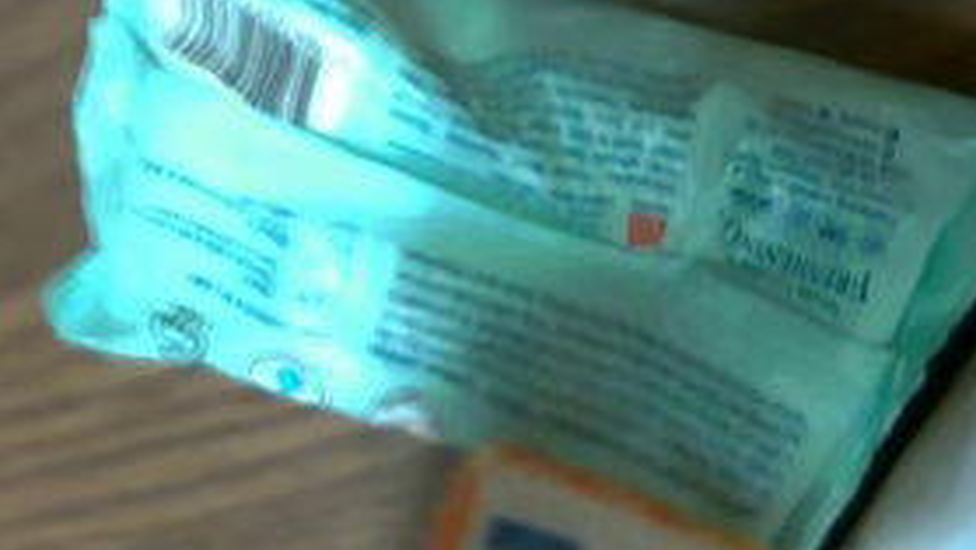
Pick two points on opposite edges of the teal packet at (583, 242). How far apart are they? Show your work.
Physical size ≈ 12.0 cm
Edges: (84, 64), (924, 364)
Size in pixels = sqrt((924 - 84)^2 + (364 - 64)^2) = 892 px
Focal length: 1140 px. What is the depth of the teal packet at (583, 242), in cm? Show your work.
Distance from the camera = focal length * physical size / size in pixels = 1140 * 12.0 / 892 = 15.3 cm
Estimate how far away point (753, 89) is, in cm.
15.0
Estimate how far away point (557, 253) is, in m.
0.15
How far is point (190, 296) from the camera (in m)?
0.16
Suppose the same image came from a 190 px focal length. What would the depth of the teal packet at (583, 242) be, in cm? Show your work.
Distance from the camera = focal length * physical size / size in pixels = 190 * 12.0 / 892 = 2.6 cm
